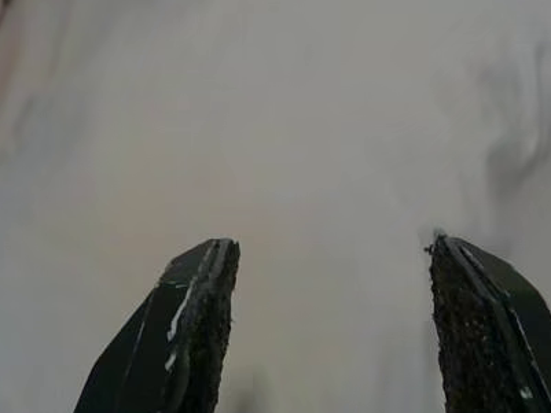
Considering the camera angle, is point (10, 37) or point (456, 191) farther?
point (10, 37)

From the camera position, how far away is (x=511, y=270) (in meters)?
0.097

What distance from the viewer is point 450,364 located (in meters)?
0.108

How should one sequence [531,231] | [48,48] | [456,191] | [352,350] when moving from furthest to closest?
[48,48] → [531,231] → [456,191] → [352,350]

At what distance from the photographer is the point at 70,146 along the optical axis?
309 millimetres

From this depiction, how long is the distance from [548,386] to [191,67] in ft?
0.960

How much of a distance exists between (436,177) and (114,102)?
7.43 inches

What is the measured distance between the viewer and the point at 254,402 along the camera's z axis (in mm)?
254

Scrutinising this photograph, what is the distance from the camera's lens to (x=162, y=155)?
0.297 metres

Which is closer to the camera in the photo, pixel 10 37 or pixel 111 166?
pixel 111 166

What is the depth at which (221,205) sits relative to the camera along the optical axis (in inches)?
11.16

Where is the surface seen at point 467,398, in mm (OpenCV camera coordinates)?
(31, 31, 95)

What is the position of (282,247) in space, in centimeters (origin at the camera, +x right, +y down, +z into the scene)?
(0.3, 2.0, 27.6)

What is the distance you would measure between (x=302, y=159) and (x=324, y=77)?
0.063 metres

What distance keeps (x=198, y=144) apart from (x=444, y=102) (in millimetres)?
154

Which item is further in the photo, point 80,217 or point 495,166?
point 495,166

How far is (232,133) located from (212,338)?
0.217 metres

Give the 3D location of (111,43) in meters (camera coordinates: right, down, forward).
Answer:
(-0.109, -0.109, 0.365)

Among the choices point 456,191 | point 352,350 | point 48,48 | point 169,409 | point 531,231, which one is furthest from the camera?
point 48,48

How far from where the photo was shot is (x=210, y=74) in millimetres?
328

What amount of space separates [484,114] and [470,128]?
2.2cm

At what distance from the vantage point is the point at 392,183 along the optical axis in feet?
0.997

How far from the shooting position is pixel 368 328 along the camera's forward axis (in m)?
0.270
